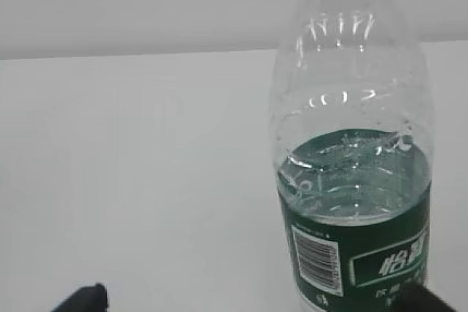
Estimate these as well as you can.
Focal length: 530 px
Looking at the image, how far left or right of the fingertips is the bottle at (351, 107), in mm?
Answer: 36 millimetres to the right
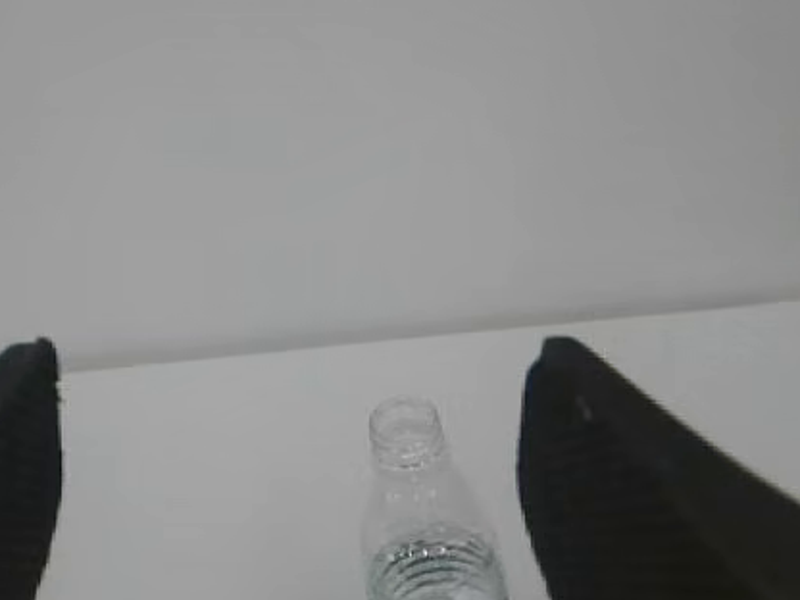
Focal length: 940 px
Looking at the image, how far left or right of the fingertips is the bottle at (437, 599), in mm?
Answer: 66 millimetres to the right
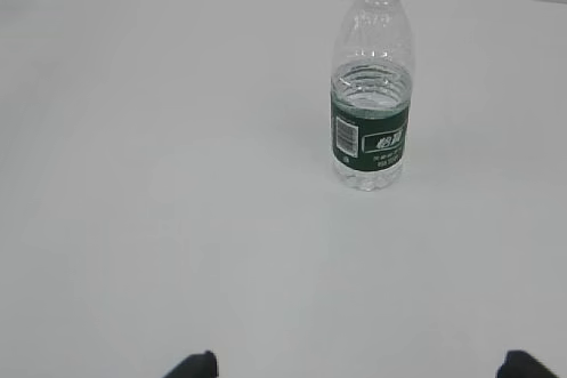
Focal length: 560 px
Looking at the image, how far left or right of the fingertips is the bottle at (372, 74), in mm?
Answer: 19 millimetres to the right
